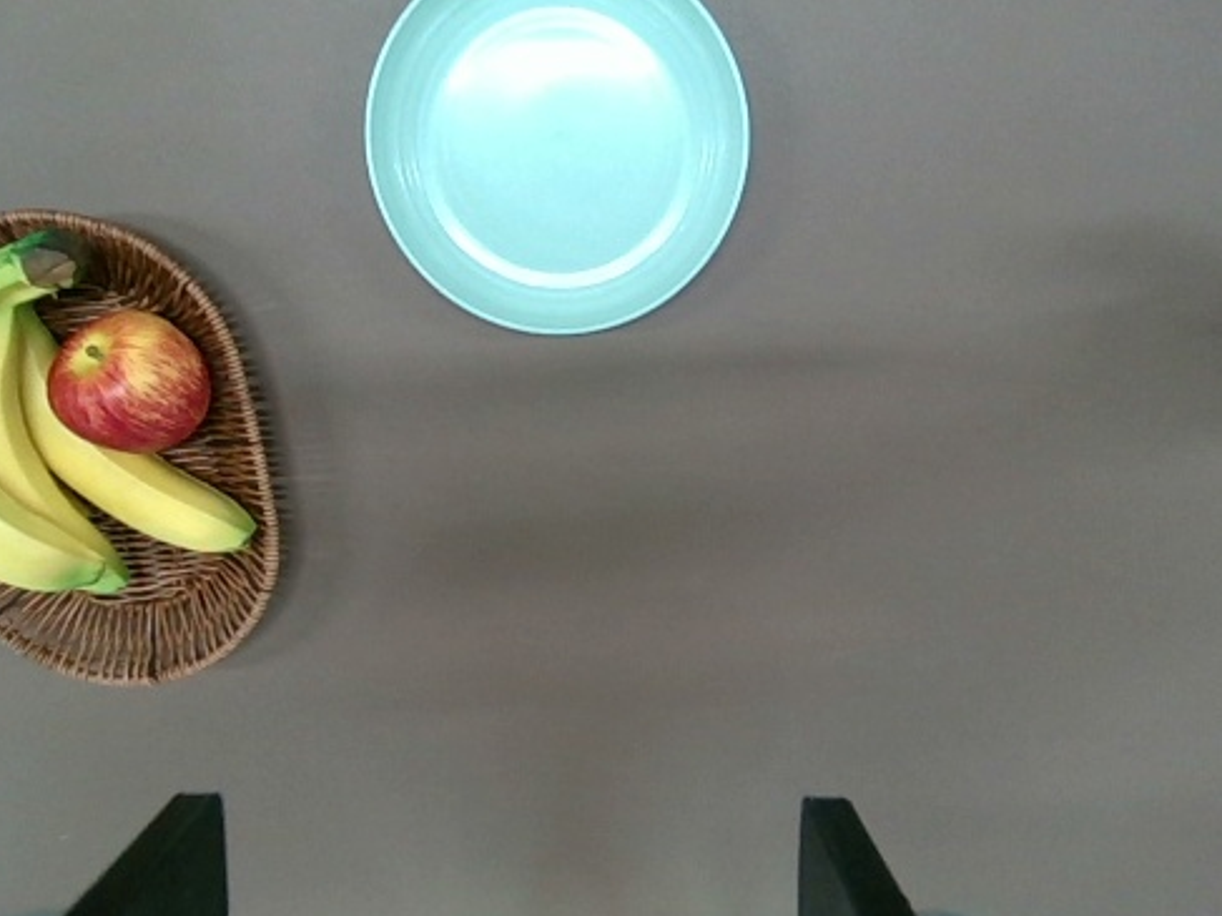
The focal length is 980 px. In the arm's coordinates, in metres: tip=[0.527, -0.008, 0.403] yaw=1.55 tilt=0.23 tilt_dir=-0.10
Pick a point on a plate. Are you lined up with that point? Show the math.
Plate: pixel (555, 119)
Spot straight below the gripper: (569, 335)
Gap right in the image ≈ -0.004 m
Gap up in the image ≈ 0.115 m
Image right, in the arm's axes = (cos(yaw), sin(yaw)) = (cos(1.55), sin(1.55)) = (0.021, 1.000)
Image up, in the arm's axes = (-sin(yaw), cos(yaw)) = (-1.000, 0.021)
Move = gap right × image right + gap up × image up = -0.004 × (0.021, 1.000) + 0.115 × (-1.000, 0.021) = (-0.115, -0.002) m
New position = tip + move = (0.527, -0.008) + (-0.115, -0.002) = (0.412, -0.010) m
Distance to move = √((-0.115)² + (-0.002)²) = 0.115 m
Lined up (within 0.02 m)? 0.115 ≥ 0.02, so no
